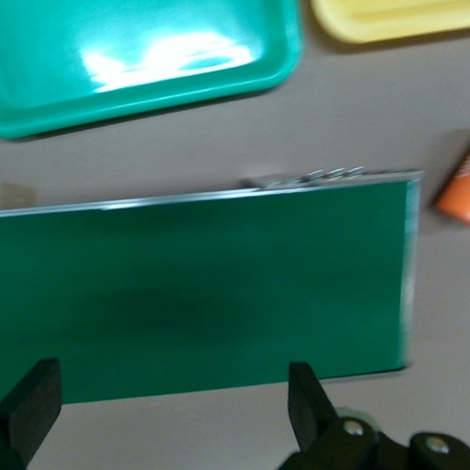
After a quarter turn to the left, which edge would the green tray @ [45, 57] be closer to, the top or bottom?
Answer:
bottom
If the robot was trying to centre the yellow tray @ [356, 14], did its aim overshoot to the left?
Answer:
yes
